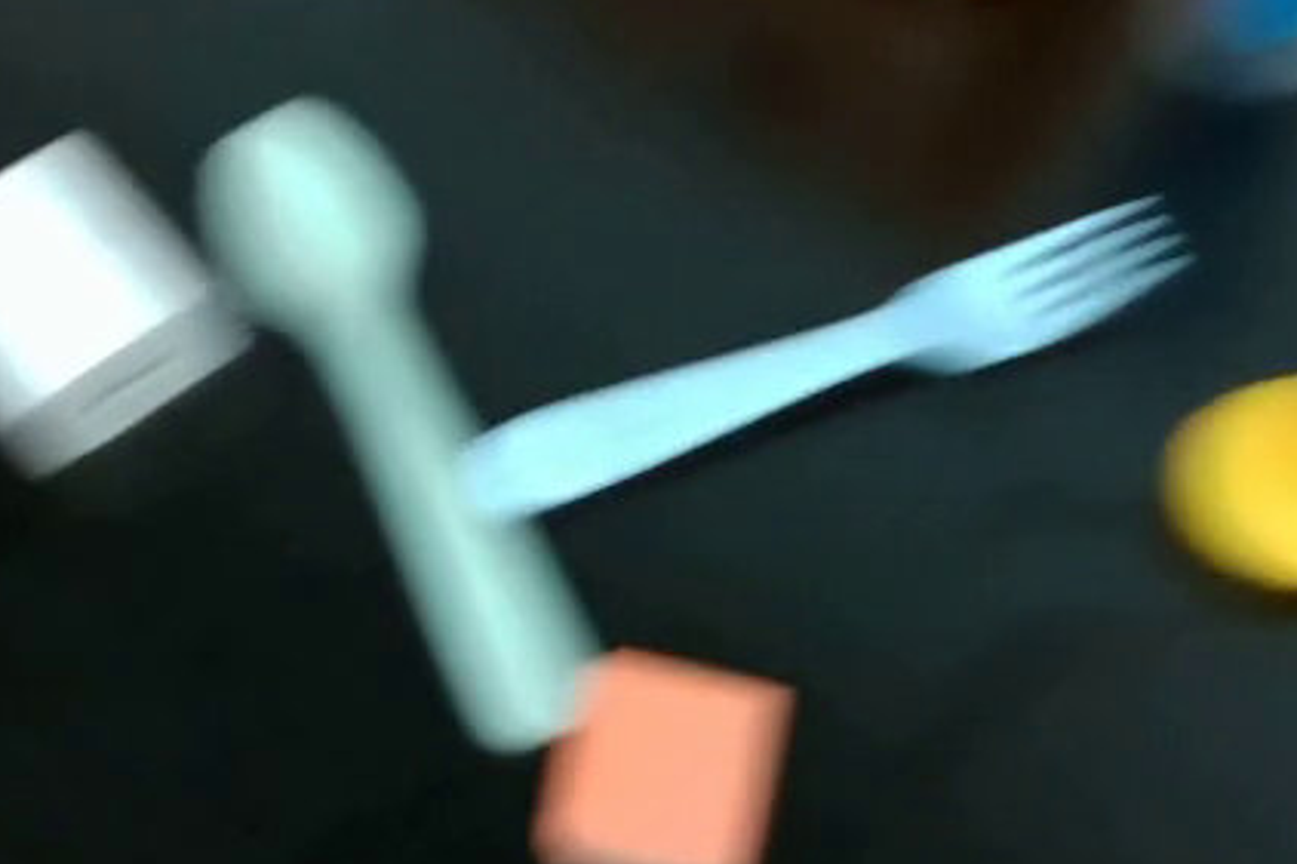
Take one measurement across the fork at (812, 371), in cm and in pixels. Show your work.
Actual span ≈ 18.1 cm
Edges: (471, 492), (1184, 240)
Span in the image = √((1184 − 471)² + (492 − 240)²) = 756 px
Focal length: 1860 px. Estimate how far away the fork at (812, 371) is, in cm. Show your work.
Depth = focal length × actual span ÷ span in the image = 1860 × 18.1 ÷ 756 = 44.5 cm
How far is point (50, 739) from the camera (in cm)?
39.6
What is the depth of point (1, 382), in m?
0.407
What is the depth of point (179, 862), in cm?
38.8
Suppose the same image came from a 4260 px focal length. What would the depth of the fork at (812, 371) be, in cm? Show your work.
Depth = focal length × actual span ÷ span in the image = 4260 × 18.1 ÷ 756 = 102.0 cm
